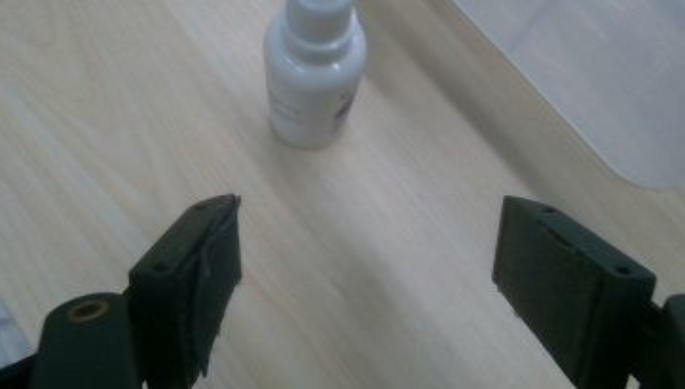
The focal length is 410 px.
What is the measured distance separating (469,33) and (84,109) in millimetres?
164

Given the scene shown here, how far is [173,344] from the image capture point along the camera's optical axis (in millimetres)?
66

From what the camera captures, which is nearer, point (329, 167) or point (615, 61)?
point (329, 167)

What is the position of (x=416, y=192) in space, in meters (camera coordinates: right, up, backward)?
(0.029, 0.001, -0.166)

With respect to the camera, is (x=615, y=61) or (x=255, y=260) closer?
(x=255, y=260)

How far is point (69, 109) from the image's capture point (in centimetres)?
15.4

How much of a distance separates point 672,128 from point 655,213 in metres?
0.042

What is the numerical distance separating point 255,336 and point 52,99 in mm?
119

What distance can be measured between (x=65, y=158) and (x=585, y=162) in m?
0.210

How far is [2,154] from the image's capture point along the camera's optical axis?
0.147 m

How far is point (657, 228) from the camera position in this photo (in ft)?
0.582

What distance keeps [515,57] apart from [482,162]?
0.053 m

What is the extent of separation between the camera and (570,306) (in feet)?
0.252

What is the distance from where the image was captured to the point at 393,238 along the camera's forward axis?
0.526 ft

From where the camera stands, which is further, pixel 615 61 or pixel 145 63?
pixel 615 61

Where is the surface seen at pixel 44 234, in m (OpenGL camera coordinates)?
(-0.107, -0.014, -0.143)

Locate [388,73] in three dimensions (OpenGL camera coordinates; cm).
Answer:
(1.9, 5.2, -17.6)

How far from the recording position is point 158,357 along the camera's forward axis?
6.7 cm

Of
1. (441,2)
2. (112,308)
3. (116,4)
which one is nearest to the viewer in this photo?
(112,308)

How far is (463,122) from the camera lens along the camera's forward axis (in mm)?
176

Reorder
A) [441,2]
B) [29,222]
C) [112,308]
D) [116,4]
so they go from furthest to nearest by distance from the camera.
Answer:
[441,2]
[116,4]
[29,222]
[112,308]

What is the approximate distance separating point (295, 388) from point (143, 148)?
0.105m

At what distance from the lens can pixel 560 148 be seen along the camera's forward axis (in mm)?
179
